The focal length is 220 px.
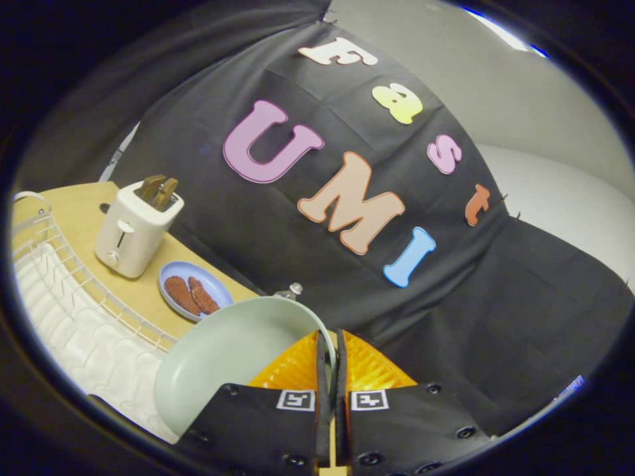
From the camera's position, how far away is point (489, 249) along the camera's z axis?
101.8 cm

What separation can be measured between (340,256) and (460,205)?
0.71 m

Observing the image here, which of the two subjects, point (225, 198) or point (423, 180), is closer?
point (225, 198)

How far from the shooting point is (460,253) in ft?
3.21

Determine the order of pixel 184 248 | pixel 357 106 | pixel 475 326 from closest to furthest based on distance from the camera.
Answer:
pixel 184 248
pixel 357 106
pixel 475 326

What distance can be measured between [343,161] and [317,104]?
299mm

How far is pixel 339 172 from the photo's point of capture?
0.77m

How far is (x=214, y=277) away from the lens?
0.54 meters

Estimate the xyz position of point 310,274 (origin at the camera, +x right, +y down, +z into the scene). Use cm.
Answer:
(-2.8, 16.1, 82.2)

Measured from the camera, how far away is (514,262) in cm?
85.3

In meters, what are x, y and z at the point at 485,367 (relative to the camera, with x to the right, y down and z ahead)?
(0.804, 0.718, 0.612)

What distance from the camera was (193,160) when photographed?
0.64 metres

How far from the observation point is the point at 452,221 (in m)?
0.95

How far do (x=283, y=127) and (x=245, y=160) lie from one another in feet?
0.64

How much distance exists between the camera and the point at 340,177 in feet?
2.52

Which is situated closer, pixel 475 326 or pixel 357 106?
pixel 357 106

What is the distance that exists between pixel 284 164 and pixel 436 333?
1.15 m

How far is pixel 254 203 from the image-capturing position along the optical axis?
72.6cm

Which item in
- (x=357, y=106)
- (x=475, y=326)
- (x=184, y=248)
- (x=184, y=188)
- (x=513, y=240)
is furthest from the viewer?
(x=513, y=240)

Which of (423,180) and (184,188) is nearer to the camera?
(184,188)

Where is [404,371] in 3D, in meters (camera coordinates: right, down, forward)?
(0.434, 0.786, 0.845)

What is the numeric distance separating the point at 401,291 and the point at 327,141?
31.53 inches

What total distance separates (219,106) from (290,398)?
0.91m
